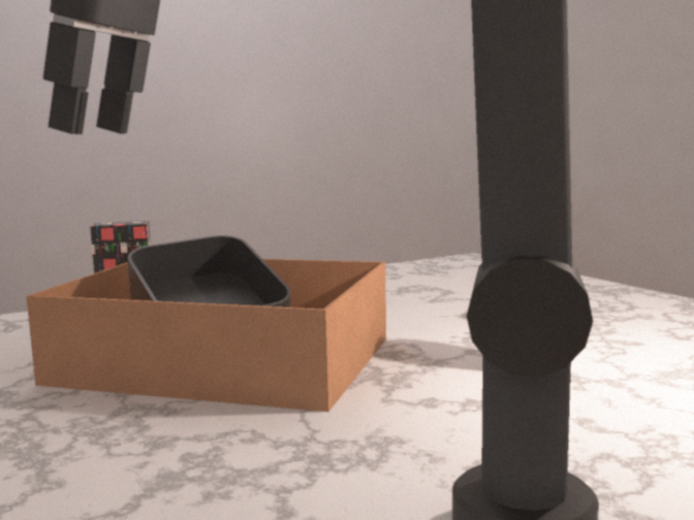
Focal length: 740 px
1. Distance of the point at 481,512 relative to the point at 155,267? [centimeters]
67.8
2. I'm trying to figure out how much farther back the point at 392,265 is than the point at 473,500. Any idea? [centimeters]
115.3
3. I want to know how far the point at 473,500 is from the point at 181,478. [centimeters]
28.1
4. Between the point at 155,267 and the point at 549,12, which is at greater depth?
point at 155,267
